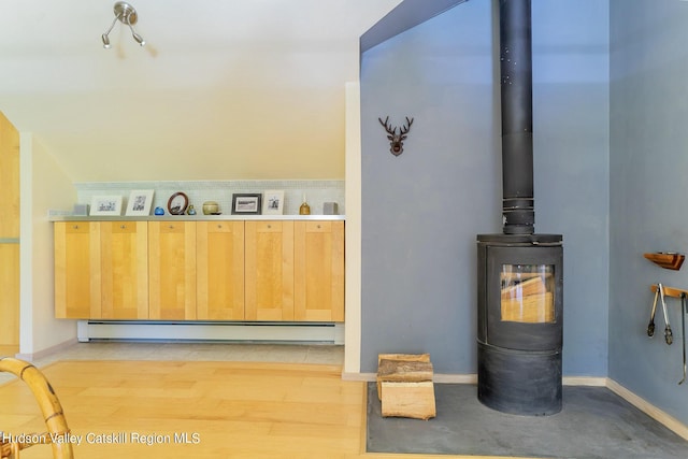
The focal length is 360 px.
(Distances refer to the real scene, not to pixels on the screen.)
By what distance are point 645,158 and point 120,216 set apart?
372 centimetres

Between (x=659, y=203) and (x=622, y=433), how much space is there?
1188 mm

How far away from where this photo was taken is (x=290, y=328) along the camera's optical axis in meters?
3.19

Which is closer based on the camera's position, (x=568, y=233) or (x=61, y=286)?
(x=568, y=233)

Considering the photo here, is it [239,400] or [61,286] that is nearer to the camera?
[239,400]

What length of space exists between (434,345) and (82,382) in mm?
2353

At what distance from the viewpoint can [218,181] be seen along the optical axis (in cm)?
334

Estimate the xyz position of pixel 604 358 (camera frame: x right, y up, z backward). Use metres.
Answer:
(1.69, -0.84, -2.32)

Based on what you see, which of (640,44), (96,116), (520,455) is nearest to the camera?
(520,455)

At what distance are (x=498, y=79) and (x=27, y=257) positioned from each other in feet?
12.4

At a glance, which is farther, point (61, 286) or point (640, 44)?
point (61, 286)

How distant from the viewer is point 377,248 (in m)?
2.43

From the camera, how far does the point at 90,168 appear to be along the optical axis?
3184 mm

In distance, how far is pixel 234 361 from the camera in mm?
2746

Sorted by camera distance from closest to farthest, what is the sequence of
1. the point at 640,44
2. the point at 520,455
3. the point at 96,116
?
the point at 520,455
the point at 640,44
the point at 96,116

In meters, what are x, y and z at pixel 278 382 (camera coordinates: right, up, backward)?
(-0.43, -1.02, -2.38)

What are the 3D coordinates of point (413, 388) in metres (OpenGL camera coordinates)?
(0.37, -0.86, -1.93)

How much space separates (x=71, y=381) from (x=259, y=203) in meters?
1.85

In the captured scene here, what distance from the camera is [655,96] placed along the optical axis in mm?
1919

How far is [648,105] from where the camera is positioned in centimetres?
197

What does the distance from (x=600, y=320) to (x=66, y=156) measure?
4.29 metres

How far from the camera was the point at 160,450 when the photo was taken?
1638 mm

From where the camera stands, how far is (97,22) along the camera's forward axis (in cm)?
223
